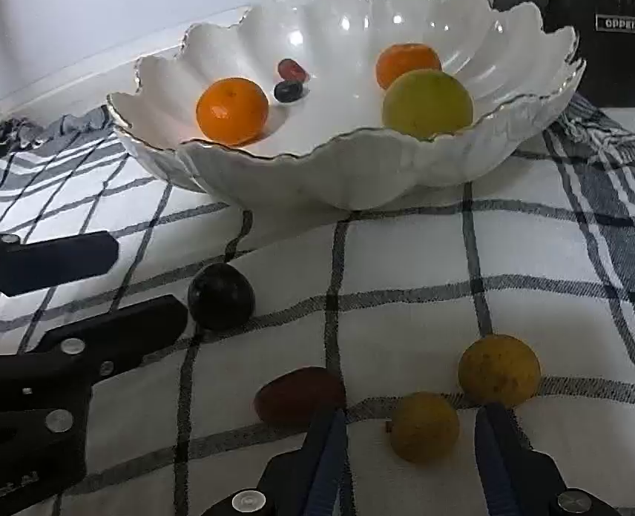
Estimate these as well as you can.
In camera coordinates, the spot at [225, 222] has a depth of 24.6 centimeters.
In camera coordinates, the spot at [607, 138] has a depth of 23.8 centimeters.
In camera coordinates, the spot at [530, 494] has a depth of 7.2 centimeters.
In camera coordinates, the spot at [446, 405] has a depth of 13.0 centimeters.
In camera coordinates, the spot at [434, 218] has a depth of 21.6 centimeters.
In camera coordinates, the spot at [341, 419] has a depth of 11.0 centimeters.
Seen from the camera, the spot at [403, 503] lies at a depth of 12.6 centimeters.
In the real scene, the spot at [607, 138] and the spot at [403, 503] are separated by 24.6 centimeters, point to point.
